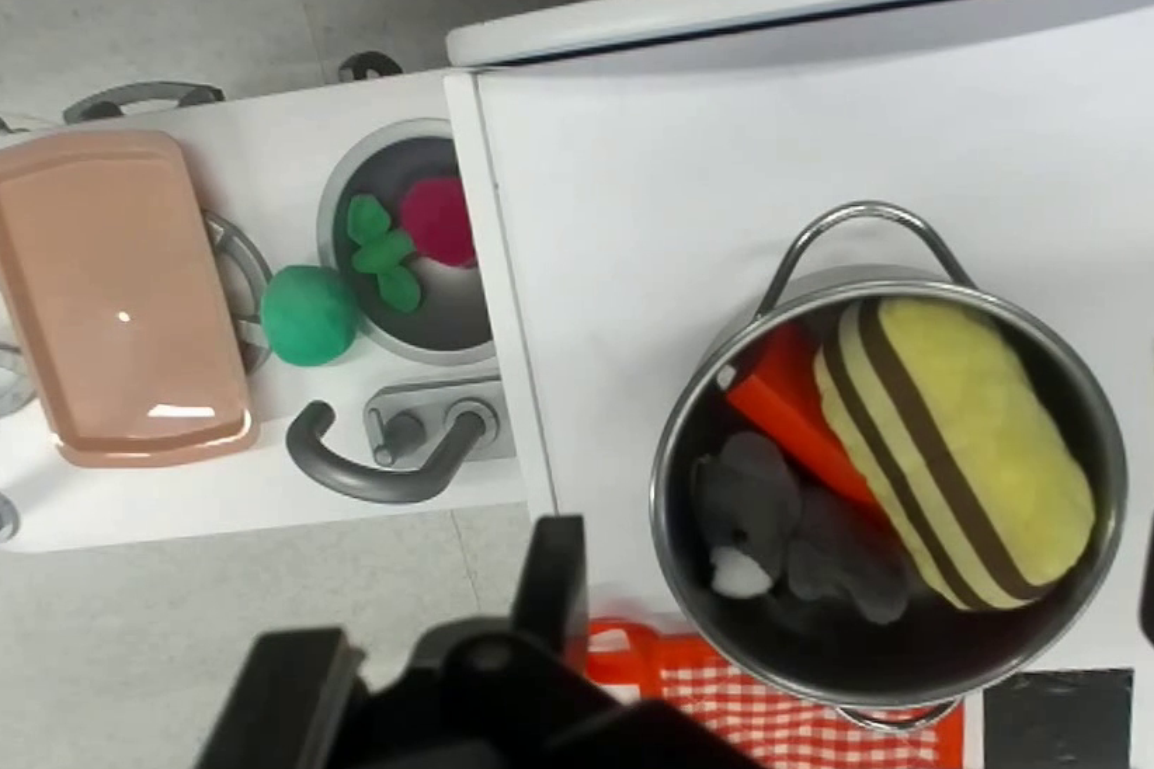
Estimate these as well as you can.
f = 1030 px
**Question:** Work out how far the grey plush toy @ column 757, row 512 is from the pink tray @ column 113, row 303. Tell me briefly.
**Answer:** ~58cm

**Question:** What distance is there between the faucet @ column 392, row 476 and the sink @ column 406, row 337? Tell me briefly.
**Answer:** Around 15cm, point to point.

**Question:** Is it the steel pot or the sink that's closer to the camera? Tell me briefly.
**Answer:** The closer one is the steel pot.

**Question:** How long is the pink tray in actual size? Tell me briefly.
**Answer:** close to 22cm

